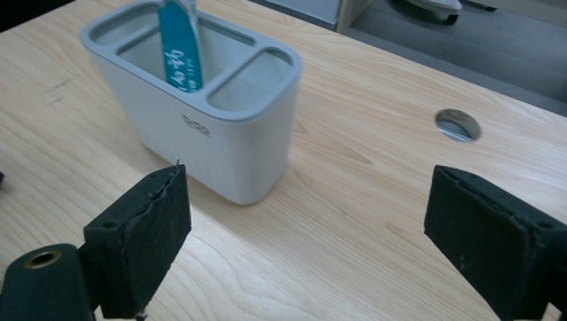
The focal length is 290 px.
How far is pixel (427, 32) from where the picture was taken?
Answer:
The depth is 1.526 m.
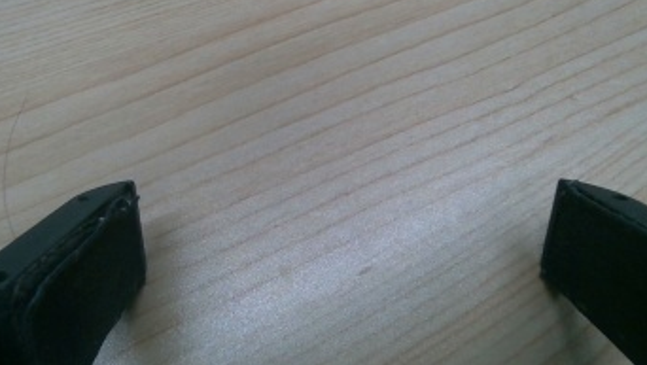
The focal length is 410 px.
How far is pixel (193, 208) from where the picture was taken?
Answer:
The depth is 0.106 m.
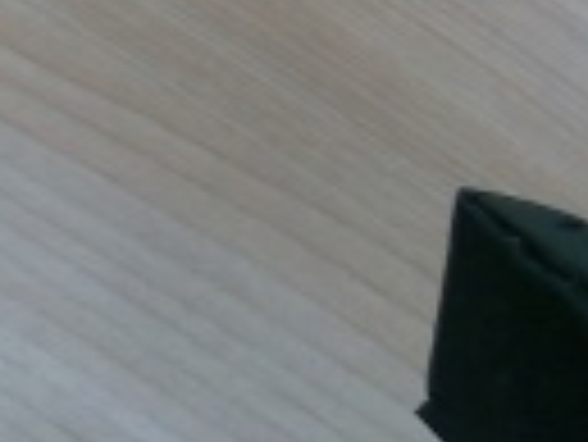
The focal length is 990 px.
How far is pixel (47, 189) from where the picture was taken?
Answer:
The depth is 0.186 m.
